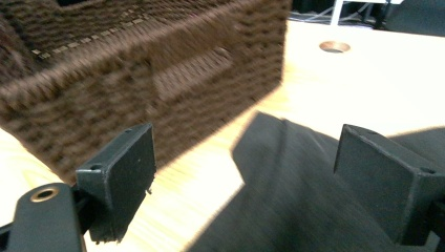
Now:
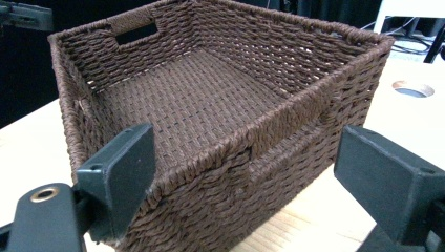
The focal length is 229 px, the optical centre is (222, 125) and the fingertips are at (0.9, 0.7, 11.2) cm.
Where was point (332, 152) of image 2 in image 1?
[251, 92]
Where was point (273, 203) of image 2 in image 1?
[193, 131]
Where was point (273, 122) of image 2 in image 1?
[167, 38]
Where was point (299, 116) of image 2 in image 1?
[197, 38]
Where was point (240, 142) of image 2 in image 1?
[133, 49]
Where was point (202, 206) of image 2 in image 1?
[108, 112]
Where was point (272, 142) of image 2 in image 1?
[173, 60]
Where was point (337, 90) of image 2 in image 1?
[236, 22]
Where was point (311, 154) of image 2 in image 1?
[226, 88]
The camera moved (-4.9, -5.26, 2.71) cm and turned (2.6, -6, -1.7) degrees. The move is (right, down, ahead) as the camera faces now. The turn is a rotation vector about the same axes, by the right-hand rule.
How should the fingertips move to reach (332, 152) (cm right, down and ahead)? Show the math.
Match in image 1: (251, 92)
Lens distortion: small
Corrected for the turn = (251, 92) rotated by (-2.6, 6, 1.7) degrees = (276, 103)
Disparity in x = 276 - 332 = -56 px
Pixels from centre = 276 - 222 = 54 px
Depth = (focal length × move right - pixels from centre × move ahead) / disparity = (229 × (-4.9) - 54 × 2.71) / (-56) = (-1122.1 - 146.34) / (-56) = -1268.44 / (-56) = 22.7 cm
Right of the camera = (x - centre x) × depth / focal length = (332 - 222) × 22.7 / 229 = 10.9 cm
Down from the camera = (y - centre y) × depth / focal length = (152 - 125) × 22.7 / 229 = 2.7 cm
Offset = (right, down, depth) - fingertips = (10.9, 2.7, 22.7) - (0.9, 0.7, 11.2) = (10.0, 2.0, 11.5) cm
If I closed now, would that point be between the fingertips? no
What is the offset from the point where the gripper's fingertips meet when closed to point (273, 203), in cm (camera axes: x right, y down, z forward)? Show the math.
Match in image 1: (193, 131)
Lens distortion: small
Corrected for the turn = (193, 131) rotated by (-2.6, 6, 1.7) degrees = (217, 141)
Disparity in y = 141 - 203 = -62 px
Pixels from centre = 141 - 125 = 16 px
Depth = (focal length × move down - pixels from centre × move ahead) / disparity = (229 × (-5.26) - 16 × 2.71) / (-62) = (-1204.54 - 43.36) / (-62) = -1247.9 / (-62) = 20.1 cm
Right of the camera = (x - centre x) × depth / focal length = (273 - 222) × 20.1 / 229 = 4.5 cm
Down from the camera = (y - centre y) × depth / focal length = (203 - 125) × 20.1 / 229 = 6.8 cm
Offset = (right, down, depth) - fingertips = (4.5, 6.8, 20.1) - (0.9, 0.7, 11.2) = (3.6, 6.1, 8.9) cm
If I closed now, would that point be between the fingertips? no
